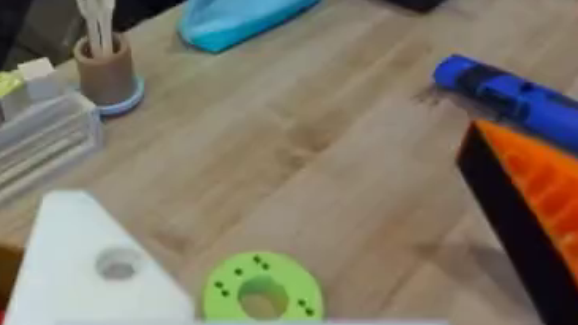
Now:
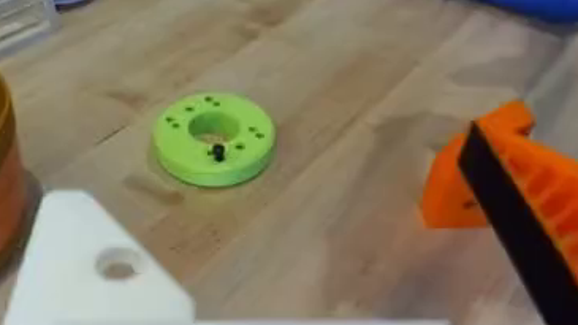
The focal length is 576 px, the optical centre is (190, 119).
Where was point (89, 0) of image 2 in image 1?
[133, 109]
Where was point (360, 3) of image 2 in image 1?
[405, 126]
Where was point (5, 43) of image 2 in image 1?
[52, 164]
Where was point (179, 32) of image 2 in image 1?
[224, 155]
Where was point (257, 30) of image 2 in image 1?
[302, 158]
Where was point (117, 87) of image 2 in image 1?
[164, 227]
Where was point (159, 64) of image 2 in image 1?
[204, 197]
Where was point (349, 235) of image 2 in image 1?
out of view
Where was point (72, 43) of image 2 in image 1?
[117, 164]
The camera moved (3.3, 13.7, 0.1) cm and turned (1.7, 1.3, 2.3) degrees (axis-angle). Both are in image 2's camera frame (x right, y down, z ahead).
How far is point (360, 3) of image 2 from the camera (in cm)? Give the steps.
Match in image 1: (405, 126)
Lens distortion: small
Corrected for the turn = (405, 126) rotated by (-1.7, -1.3, -2.3) degrees = (391, 135)
Shift in y = 135 − 3 = 132 px
Pixels from centre = 135 − 119 = 16 px
Depth = (focal length × move down − pixels from centre × move ahead) ÷ shift = (576 × 13.7 − 16 × 0.1) ÷ 132 = (7891.2 − 1.6) ÷ 132 = 7889.6 ÷ 132 = 59.8 cm
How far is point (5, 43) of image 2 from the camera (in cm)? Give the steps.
Match in image 1: (52, 164)
Lens distortion: small
Corrected for the turn = (52, 164) rotated by (-1.7, -1.3, -2.3) degrees = (40, 187)
Shift in y = 187 − 43 = 144 px
Pixels from centre = 187 − 119 = 68 px
Depth = (focal length × move down − pixels from centre × move ahead) ÷ shift = (576 × 13.7 − 68 × 0.1) ÷ 144 = (7891.2 − 6.8) ÷ 144 = 7884.4 ÷ 144 = 54.8 cm
